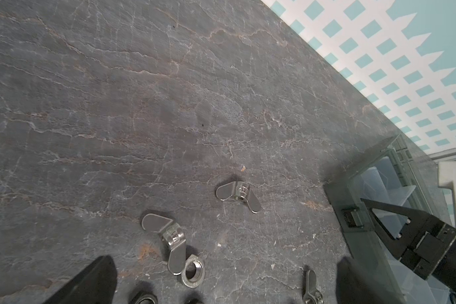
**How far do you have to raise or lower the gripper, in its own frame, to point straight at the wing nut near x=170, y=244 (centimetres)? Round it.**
8 centimetres down

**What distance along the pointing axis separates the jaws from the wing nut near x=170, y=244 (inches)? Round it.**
3 inches

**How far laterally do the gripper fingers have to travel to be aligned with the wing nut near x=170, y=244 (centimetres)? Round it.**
4 centimetres left

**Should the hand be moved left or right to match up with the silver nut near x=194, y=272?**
left

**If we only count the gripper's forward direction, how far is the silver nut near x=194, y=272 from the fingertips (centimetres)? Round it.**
8 centimetres

